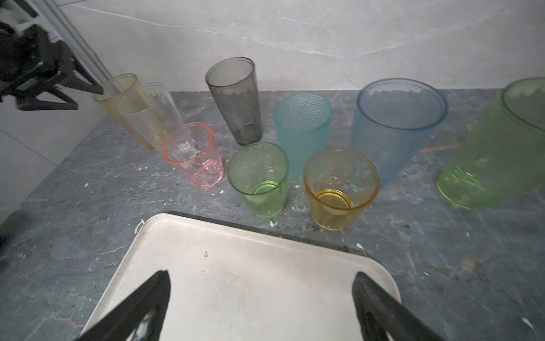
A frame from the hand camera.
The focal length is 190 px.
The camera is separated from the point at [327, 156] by 24.8 centimeters.
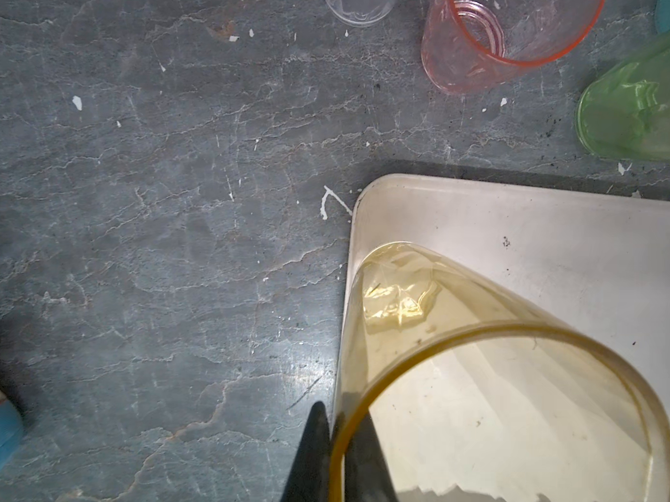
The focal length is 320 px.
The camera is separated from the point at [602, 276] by 26.6 centimeters.
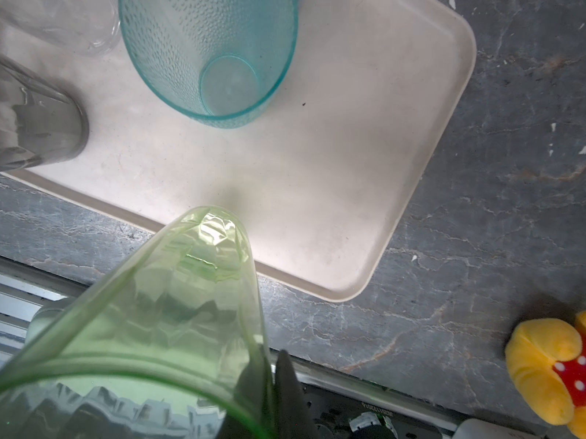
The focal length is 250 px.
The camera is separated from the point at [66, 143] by 17.8 centimeters.
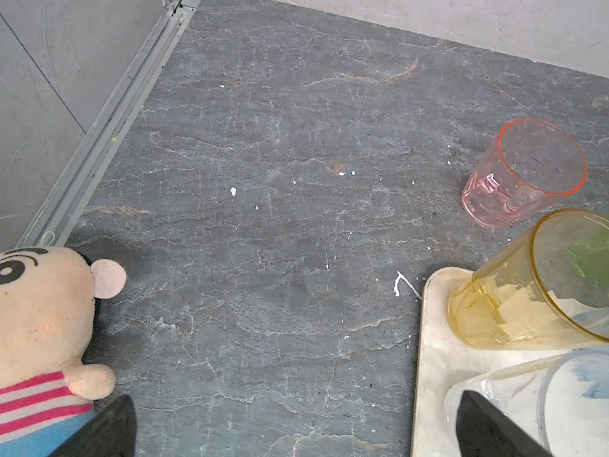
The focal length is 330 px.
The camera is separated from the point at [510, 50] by 51.4 centimeters.
